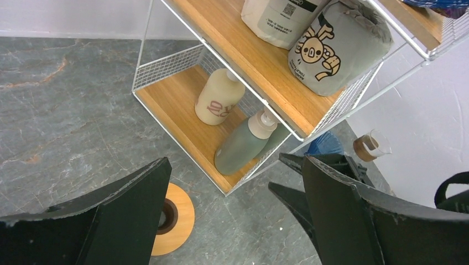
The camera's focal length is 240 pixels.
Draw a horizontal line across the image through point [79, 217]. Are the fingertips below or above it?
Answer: above
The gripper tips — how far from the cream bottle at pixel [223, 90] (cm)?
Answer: 32.7
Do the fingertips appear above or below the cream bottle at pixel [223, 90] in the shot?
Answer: below
